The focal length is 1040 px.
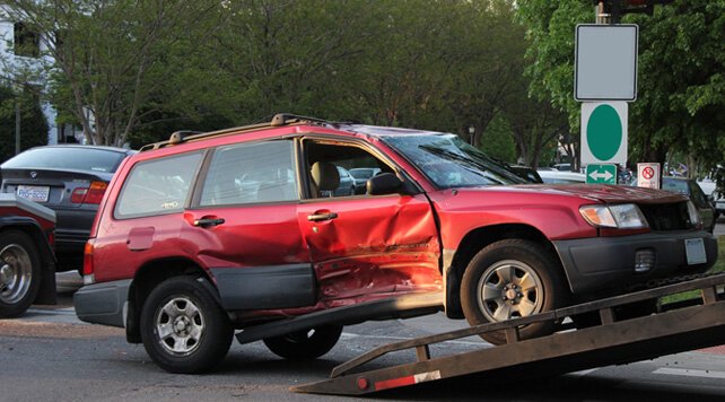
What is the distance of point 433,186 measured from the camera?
23.5 feet

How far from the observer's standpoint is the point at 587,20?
1934 centimetres

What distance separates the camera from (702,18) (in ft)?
60.1

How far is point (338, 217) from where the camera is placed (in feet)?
24.2

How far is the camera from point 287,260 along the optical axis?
24.8 ft

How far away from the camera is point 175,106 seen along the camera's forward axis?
3178 centimetres

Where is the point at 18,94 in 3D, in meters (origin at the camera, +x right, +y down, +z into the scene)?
(-10.27, -3.19, 31.19)

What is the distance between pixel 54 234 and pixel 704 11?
41.0ft

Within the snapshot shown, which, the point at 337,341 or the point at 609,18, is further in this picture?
the point at 609,18

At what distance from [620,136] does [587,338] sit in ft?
17.0

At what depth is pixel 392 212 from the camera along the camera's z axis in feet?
23.5

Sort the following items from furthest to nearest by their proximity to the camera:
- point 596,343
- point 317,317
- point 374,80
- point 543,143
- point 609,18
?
point 543,143, point 374,80, point 609,18, point 317,317, point 596,343

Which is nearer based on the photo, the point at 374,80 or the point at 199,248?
the point at 199,248

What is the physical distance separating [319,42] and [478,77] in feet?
50.3

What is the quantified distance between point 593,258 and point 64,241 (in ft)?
26.1

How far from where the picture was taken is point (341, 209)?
7.38m

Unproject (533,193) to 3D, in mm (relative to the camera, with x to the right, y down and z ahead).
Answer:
(1109, -48, 6766)

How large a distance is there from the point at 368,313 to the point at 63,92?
79.2ft

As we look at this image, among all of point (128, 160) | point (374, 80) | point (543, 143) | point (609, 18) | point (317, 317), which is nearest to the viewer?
point (317, 317)

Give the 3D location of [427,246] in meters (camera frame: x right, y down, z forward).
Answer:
(0.44, 0.31, 7.07)

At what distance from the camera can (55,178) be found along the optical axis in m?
12.8

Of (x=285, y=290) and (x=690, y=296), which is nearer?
(x=285, y=290)

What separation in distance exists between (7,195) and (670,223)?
7.04m
